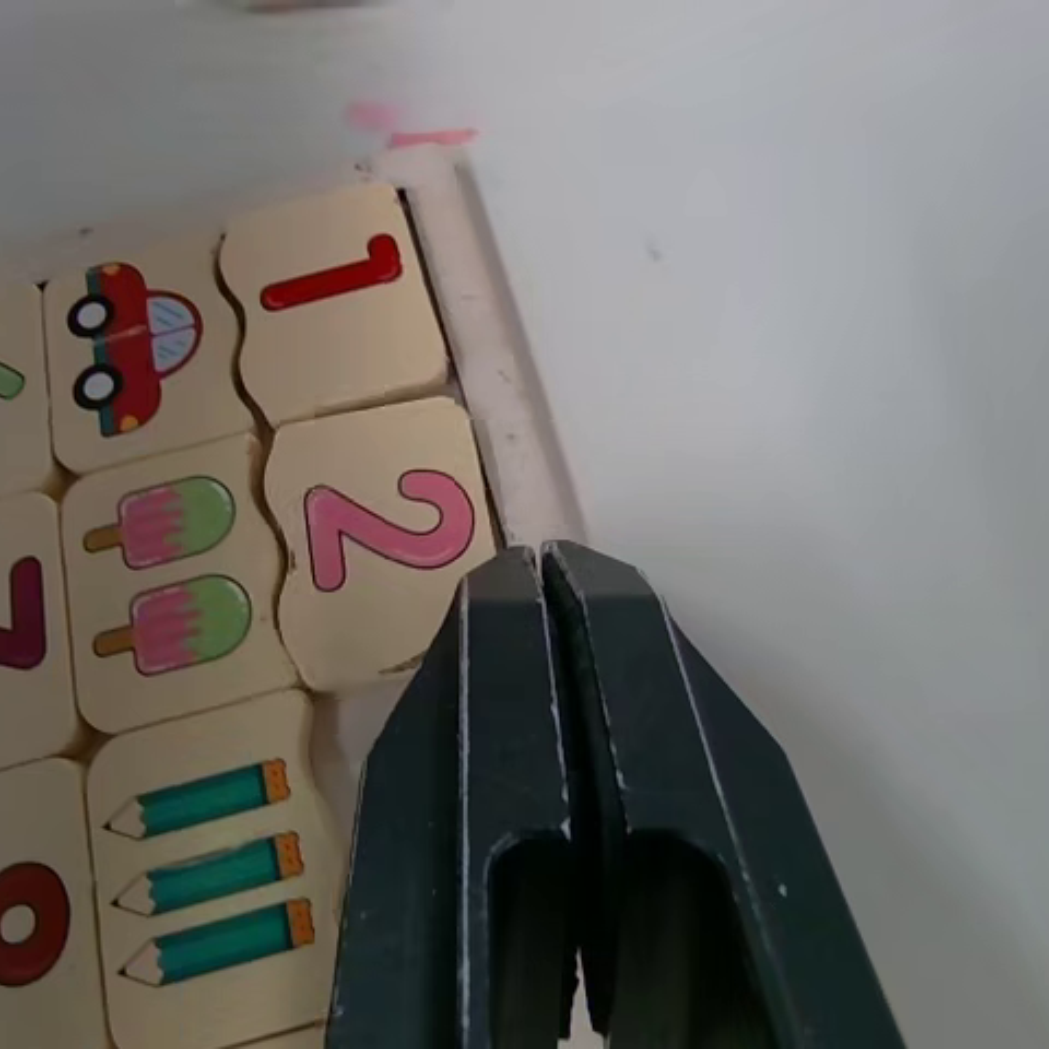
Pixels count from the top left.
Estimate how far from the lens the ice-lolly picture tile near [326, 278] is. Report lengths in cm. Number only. 12
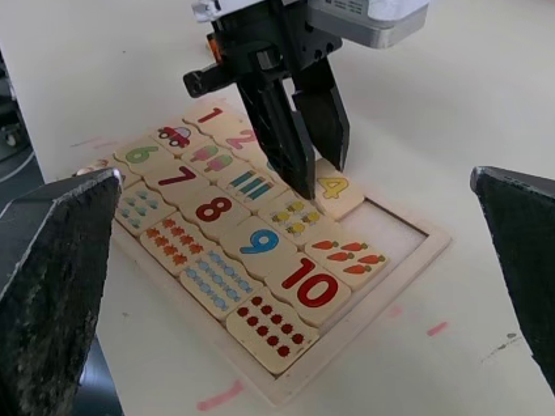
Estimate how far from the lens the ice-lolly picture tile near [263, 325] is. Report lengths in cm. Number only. 23
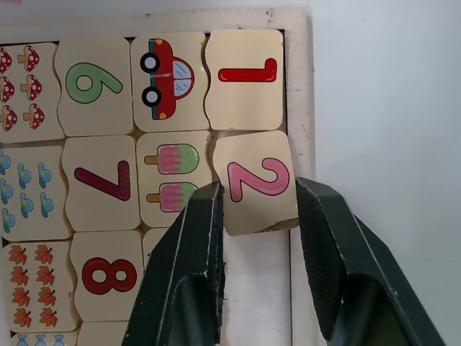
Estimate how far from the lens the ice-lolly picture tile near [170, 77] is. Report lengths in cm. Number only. 10
